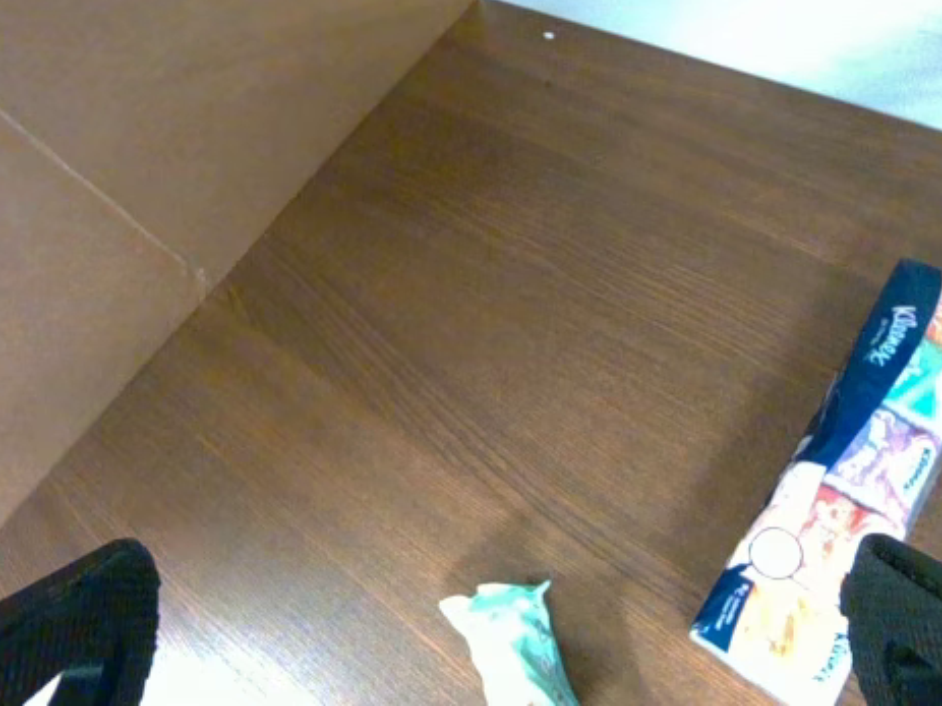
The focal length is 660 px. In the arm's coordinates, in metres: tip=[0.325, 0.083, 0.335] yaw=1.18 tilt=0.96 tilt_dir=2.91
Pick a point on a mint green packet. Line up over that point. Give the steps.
Mint green packet: pixel (499, 617)
Spot straight below the gripper: (645, 660)
Offset right in the picture ≈ -0.079 m
Offset up in the picture ≈ 0.021 m
Picture right, in the arm's axes = (cos(yaw), sin(yaw)) = (cos(1.18), sin(1.18)) = (0.381, 0.925)
Picture up, in the arm's axes = (-sin(yaw), cos(yaw)) = (-0.925, 0.381)
Move = offset right × picture right + offset up × picture up = -0.079 × (0.381, 0.925) + 0.021 × (-0.925, 0.381) = (-0.050, -0.065) m
Goal = tip + move = (0.325, 0.083) + (-0.050, -0.065) = (0.275, 0.018) m
Distance to move = √((-0.050)² + (-0.065)²) = 0.082 m
Lined up to begin with (within 0.02 m)? 0.082 ≥ 0.02, so no
